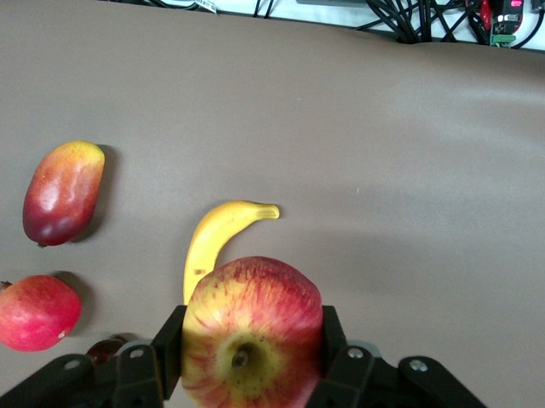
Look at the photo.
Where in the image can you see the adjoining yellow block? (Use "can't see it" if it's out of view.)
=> can't see it
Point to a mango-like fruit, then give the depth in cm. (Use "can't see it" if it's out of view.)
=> (61, 192), 33.7 cm
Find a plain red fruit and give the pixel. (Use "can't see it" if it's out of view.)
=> (36, 312)
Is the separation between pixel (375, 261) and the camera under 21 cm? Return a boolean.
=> False
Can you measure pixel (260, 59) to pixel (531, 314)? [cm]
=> 46.4 cm
